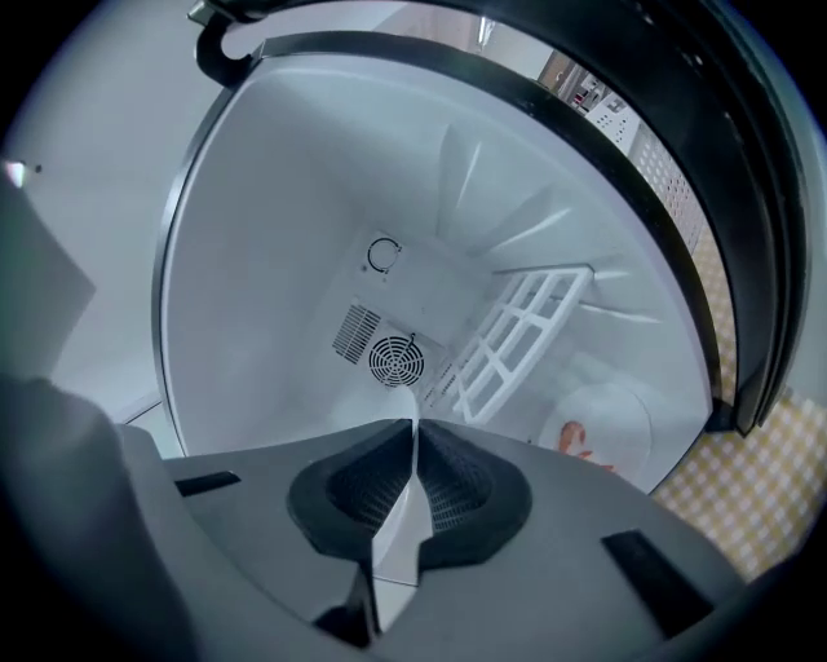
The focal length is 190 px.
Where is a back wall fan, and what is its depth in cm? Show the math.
Pixel: (390, 361)
Edge pixels: (368, 362), (424, 362)
Size in pixels = 424 - 368 = 56 px
Physical size: about 8.3 cm
Distance = focal length * physical size / size in pixels = 190 * 8.3 / 56 = 28.2 cm
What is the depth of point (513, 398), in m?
0.282
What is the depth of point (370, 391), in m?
0.304
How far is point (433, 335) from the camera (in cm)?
27.2
